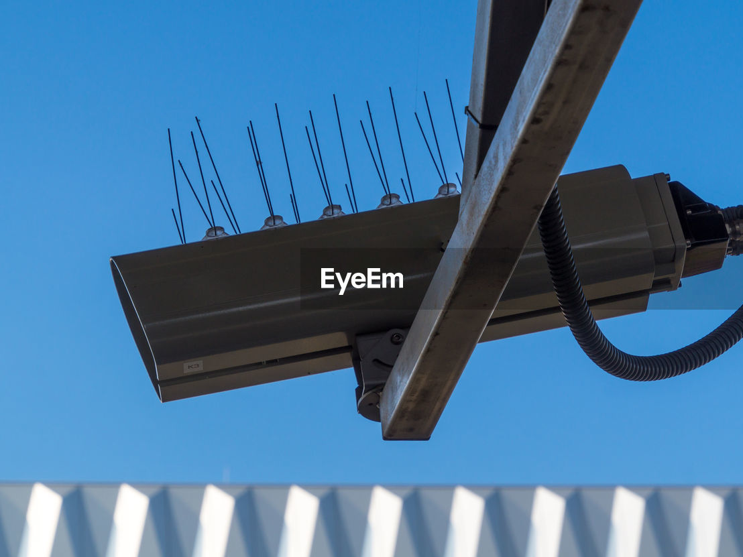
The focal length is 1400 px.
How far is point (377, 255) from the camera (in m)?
1.28
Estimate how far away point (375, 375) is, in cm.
123.7
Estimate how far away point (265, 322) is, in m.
1.27
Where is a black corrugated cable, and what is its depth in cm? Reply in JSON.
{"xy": [683, 354], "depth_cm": 121.2}
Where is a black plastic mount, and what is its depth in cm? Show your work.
Location: (374, 367)
Edge pixels: (362, 415), (383, 332)
Span in pixels = sqrt((383 - 362)^2 + (415 - 332)^2) = 86 px
Physical span: about 7.7 cm
Distance = focal length * physical span / span in pixels = 1400 * 7.7 / 86 = 125.3 cm
